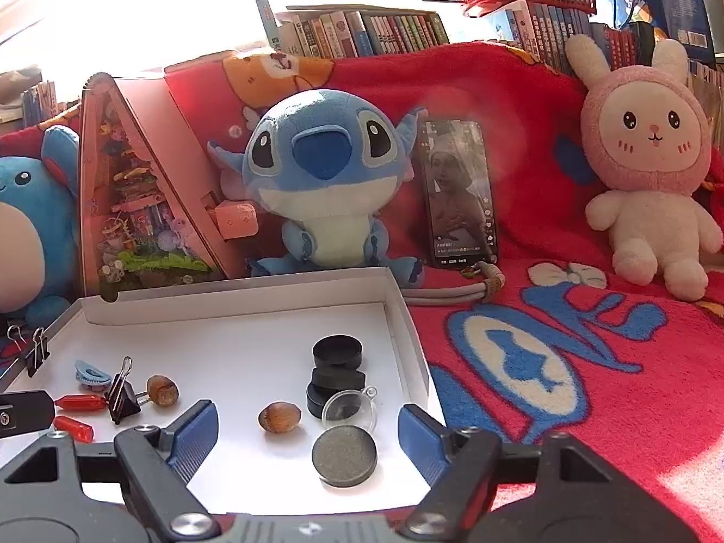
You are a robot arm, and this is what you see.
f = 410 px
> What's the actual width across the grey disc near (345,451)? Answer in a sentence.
The span of the grey disc near (345,451) from edge to edge is 1.3 inches.
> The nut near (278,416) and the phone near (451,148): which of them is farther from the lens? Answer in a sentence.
Seen from the camera, of the nut near (278,416) and the phone near (451,148) the further one is the phone.
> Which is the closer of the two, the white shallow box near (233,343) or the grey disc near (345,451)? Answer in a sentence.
The nearer to the camera, of the white shallow box near (233,343) and the grey disc near (345,451), is the grey disc.
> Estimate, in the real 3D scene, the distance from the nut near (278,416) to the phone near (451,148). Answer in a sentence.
The estimated distance from the phone near (451,148) to the nut near (278,416) is 13.0 inches.
